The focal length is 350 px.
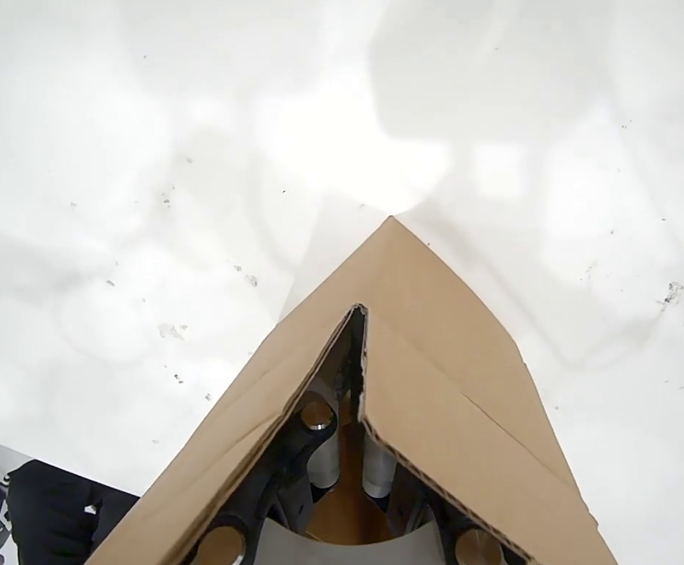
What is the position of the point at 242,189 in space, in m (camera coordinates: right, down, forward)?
(-0.044, -0.037, 0.153)

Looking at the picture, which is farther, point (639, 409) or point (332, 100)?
point (639, 409)

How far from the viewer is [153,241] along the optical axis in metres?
0.174

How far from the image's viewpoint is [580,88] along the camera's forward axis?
0.111 meters

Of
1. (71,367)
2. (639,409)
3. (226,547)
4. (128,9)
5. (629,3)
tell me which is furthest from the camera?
(71,367)

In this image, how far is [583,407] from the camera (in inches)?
6.28

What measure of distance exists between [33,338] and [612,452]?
352 mm

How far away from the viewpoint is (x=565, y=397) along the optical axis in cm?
16.0

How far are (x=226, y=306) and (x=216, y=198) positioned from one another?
2.15 inches

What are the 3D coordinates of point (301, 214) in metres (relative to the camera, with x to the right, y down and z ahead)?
(-0.020, -0.027, 0.152)

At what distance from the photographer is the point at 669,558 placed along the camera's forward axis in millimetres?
190

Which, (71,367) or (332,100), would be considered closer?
(332,100)

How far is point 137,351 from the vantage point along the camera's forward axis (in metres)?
0.212

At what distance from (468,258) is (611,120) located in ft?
0.220

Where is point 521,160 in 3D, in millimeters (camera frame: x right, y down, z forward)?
(62, -43, 124)

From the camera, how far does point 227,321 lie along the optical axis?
18.6 centimetres

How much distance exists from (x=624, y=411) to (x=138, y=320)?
260 mm

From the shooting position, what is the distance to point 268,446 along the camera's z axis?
0.241 feet

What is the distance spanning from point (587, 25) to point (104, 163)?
0.621 feet

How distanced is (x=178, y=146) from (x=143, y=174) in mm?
23

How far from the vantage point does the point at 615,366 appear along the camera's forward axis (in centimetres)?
14.7

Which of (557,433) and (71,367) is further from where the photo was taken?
(71,367)

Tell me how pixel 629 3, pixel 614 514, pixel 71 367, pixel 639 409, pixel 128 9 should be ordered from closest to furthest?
pixel 629 3 → pixel 128 9 → pixel 639 409 → pixel 614 514 → pixel 71 367
